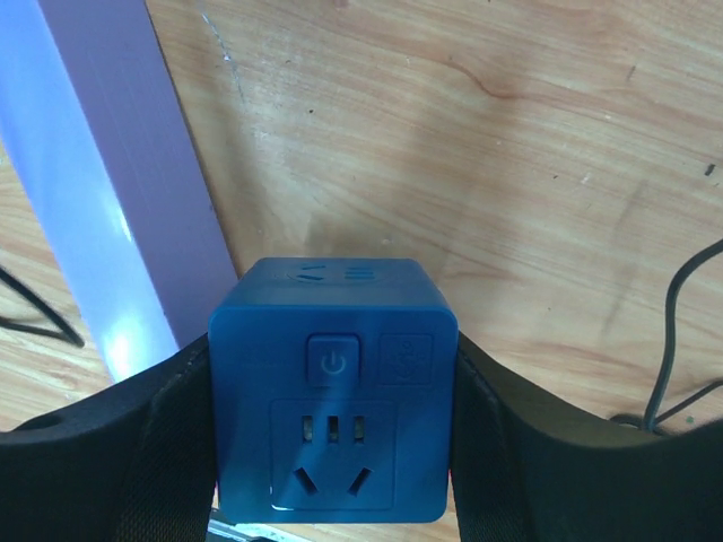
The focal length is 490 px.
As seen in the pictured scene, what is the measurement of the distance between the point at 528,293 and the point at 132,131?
0.151 metres

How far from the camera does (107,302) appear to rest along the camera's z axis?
154 mm

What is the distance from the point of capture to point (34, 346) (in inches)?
9.46

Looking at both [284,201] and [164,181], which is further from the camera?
[284,201]

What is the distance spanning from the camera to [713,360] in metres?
0.191

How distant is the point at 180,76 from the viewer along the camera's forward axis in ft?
0.568

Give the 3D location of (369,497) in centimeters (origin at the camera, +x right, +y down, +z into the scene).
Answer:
(0.2, 5.6, 12.0)

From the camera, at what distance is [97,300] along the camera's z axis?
15.5cm

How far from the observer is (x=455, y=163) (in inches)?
6.80

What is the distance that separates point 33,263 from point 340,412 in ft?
0.597

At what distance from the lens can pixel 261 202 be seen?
0.622ft

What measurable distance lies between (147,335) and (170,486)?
0.241 ft

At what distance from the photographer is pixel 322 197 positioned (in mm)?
185

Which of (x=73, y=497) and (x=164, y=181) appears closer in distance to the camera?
(x=73, y=497)

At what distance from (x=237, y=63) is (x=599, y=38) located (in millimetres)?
119

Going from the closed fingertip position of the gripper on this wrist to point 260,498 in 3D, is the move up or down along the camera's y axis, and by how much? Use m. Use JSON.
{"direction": "down", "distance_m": 0.038}

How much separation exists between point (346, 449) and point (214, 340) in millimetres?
41

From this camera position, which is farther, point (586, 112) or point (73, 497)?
point (586, 112)

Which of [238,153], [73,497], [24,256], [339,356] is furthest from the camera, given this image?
[24,256]

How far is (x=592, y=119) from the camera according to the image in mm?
160

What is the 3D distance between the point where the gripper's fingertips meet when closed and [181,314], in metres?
0.052

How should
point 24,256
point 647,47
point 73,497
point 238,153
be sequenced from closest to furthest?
point 73,497, point 647,47, point 238,153, point 24,256

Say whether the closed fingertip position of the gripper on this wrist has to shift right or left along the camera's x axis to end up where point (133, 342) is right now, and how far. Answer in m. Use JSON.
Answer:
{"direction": "left", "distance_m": 0.067}

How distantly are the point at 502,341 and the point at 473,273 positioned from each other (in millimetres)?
33

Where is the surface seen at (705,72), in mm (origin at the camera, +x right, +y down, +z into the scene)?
(107, -62, 150)

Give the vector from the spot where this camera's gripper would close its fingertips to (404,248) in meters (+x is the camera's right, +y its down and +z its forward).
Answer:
(0.024, -0.027, 0.040)

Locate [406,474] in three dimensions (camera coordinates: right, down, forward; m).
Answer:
(0.011, 0.050, 0.119)
